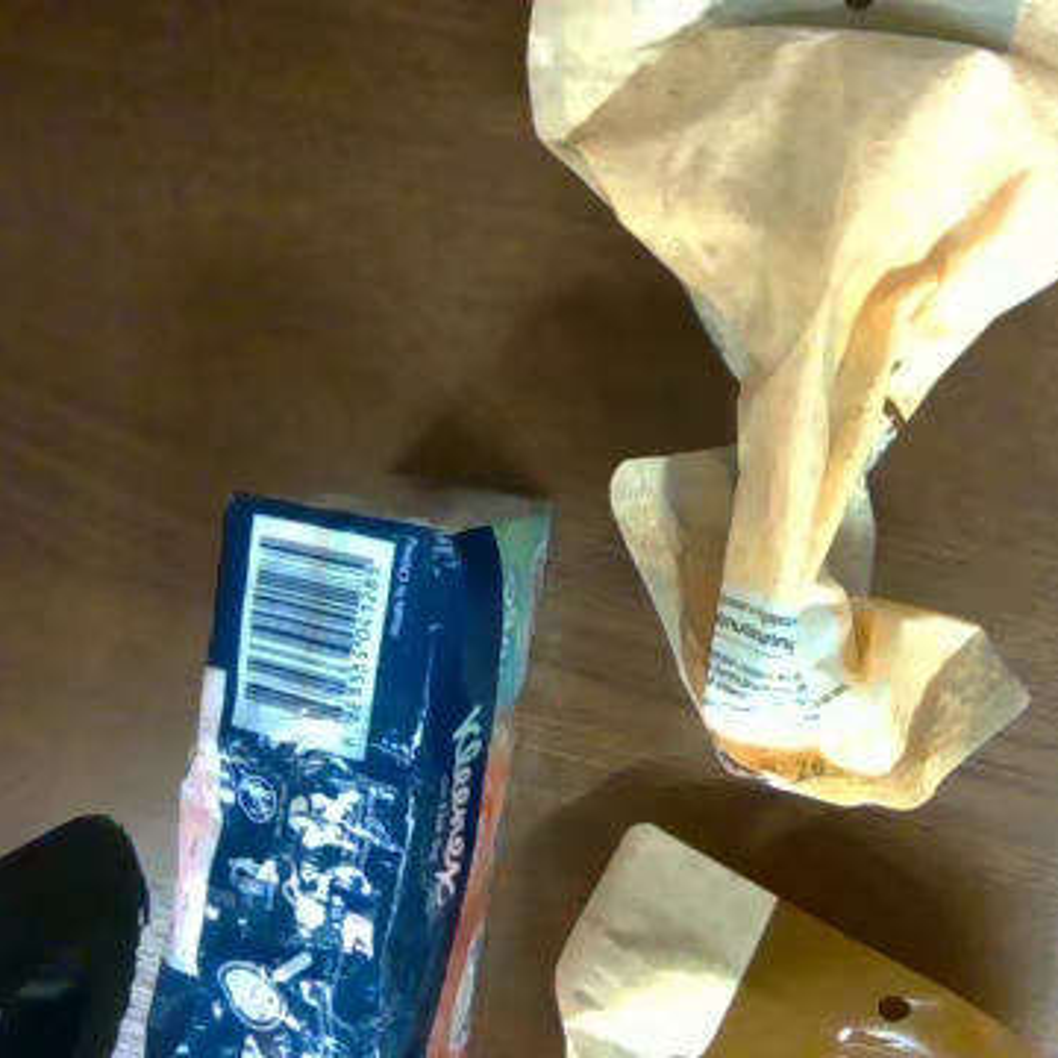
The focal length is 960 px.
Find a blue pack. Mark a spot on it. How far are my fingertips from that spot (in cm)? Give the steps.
Where the fingertips would meet: at (648, 868), depth ≈ 9.5 cm
Blue pack: at (371, 627), depth ≈ 18.9 cm
Ahead = object depth - fingertip depth = 18.9 - 9.5 = 9.4 cm
Right of the fingertips ≈ -5.6 cm
Down from the fingertips ≈ -1.5 cm
Distance = sqrt(ahead^2 + right^2 + down^2) = sqrt(9.4^2 + (-5.6)^2 + (-1.5)^2) = 11.0 cm
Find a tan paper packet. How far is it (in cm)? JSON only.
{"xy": [868, 166], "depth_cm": 18.8}
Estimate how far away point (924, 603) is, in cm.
24.6
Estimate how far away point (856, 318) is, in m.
0.196
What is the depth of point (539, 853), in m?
0.267
